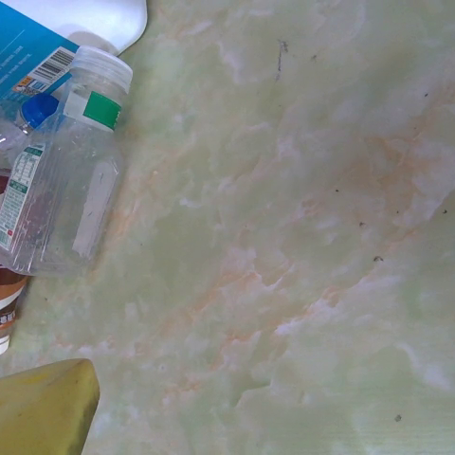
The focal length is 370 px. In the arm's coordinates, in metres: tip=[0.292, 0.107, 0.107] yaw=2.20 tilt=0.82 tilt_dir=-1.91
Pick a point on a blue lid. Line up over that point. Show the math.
Blue lid: pixel (38, 108)
Spot straight below the gripper: (384, 340)
Gap right in the picture ≈ -0.256 m
Gap up in the picture ≈ 0.183 m
Picture right, in the arm's axes = (cos(yaw), sin(yaw)) = (cos(2.20), sin(2.20)) = (-0.589, 0.808)
Picture up, in the arm's axes = (-sin(yaw), cos(yaw)) = (-0.808, -0.589)
Move = gap right × picture right + gap up × picture up = -0.256 × (-0.589, 0.808) + 0.183 × (-0.808, -0.589) = (0.003, -0.315) m
New position = tip + move = (0.292, 0.107) + (0.003, -0.315) = (0.295, -0.208) m
Distance to move = √(0.003² + (-0.315)²) = 0.315 m
Lined up before the move (within 0.02 m)? 0.315 ≥ 0.02, so no
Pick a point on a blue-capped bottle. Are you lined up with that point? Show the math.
Blue-capped bottle: pixel (2, 125)
Spot straight below the gripper: (384, 340)
Gap right in the picture ≈ -0.298 m
Gap up in the picture ≈ 0.176 m
Picture right, in the arm's axes = (cos(yaw), sin(yaw)) = (cos(2.20), sin(2.20)) = (-0.589, 0.808)
Picture up, in the arm's axes = (-sin(yaw), cos(yaw)) = (-0.808, -0.589)
Move = gap right × picture right + gap up × picture up = -0.298 × (-0.589, 0.808) + 0.176 × (-0.808, -0.589) = (0.033, -0.344) m
New position = tip + move = (0.292, 0.107) + (0.033, -0.344) = (0.325, -0.237) m
Distance to move = √(0.033² + (-0.344)²) = 0.346 m
Lined up (within 0.02 m)? 0.346 ≥ 0.02, so no
